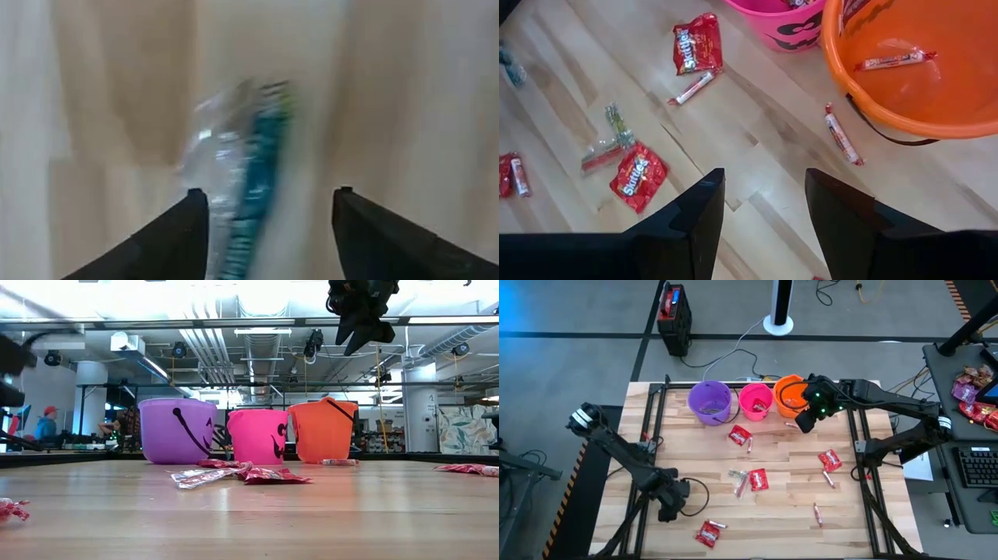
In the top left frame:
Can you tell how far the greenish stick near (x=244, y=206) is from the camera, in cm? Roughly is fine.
About 13 cm from the camera.
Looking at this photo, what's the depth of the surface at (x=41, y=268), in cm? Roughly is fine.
The surface at (x=41, y=268) sits about 13 cm away.
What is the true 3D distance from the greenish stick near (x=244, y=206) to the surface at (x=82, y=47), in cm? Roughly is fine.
It's about 7 cm.
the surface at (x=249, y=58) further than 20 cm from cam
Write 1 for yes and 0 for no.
0
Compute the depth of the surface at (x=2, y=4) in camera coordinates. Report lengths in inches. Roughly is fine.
The depth is 4 in.
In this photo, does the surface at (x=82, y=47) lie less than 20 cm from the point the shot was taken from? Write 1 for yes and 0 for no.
1
